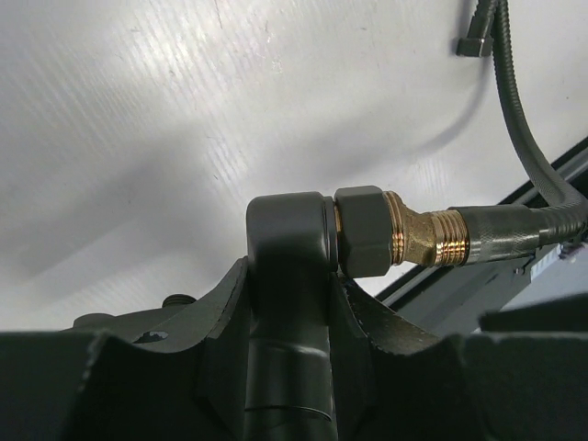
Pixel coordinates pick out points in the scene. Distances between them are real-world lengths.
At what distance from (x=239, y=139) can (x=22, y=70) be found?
11.2cm

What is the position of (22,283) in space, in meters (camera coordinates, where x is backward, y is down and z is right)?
(-0.203, 0.033, -0.156)

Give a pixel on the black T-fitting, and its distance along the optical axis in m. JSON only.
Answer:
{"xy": [289, 231], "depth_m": 0.121}

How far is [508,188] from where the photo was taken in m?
0.385

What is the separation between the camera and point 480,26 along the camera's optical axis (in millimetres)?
263

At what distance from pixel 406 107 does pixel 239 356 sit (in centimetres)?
24.0

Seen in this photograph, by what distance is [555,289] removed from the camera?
1.768ft

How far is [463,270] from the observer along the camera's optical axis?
15.80 inches

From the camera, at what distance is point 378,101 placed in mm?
265

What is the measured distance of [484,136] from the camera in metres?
0.334

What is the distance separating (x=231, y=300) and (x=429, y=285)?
330 mm

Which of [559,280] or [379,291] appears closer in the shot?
[379,291]

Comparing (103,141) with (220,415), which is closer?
(220,415)

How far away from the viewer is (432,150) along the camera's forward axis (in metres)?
0.310

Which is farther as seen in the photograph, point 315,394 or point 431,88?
point 431,88

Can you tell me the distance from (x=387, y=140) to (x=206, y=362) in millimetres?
251

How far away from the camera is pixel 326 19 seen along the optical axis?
0.223m

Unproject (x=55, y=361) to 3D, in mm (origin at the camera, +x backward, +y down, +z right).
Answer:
(-33, 12, -22)
